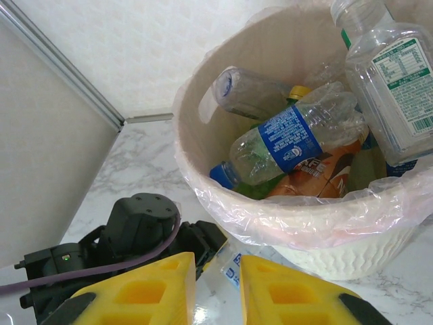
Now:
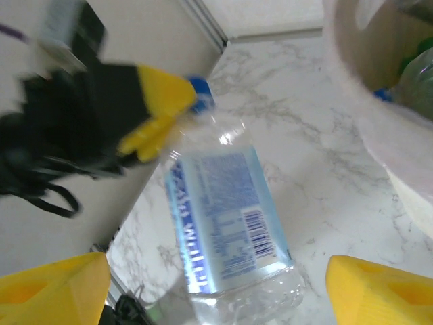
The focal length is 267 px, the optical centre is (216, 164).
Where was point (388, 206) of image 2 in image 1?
[265, 247]
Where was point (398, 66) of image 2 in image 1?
hidden
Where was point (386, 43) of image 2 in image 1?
[227, 129]
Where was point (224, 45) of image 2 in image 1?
[122, 125]
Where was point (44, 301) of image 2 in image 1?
on the gripper
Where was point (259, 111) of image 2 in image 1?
[157, 181]
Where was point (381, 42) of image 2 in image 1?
[223, 129]
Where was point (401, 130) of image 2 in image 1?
[214, 193]
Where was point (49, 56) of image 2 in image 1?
moved
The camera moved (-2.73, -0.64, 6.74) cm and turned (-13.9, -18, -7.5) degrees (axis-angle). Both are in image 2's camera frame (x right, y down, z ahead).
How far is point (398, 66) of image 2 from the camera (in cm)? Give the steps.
Same point in image 1: hidden, so can't triangulate
Depth by eye ≈ 27.1 cm
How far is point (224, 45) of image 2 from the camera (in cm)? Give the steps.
Same point in image 1: (122, 125)
Lens distortion: small
Without the rotation = (122, 125) rotated by (13.9, 18, 7.5) degrees = (217, 52)
Parallax in x = 217 − 224 = -7 px, too small to triangulate
Depth by eye ≈ 85.8 cm
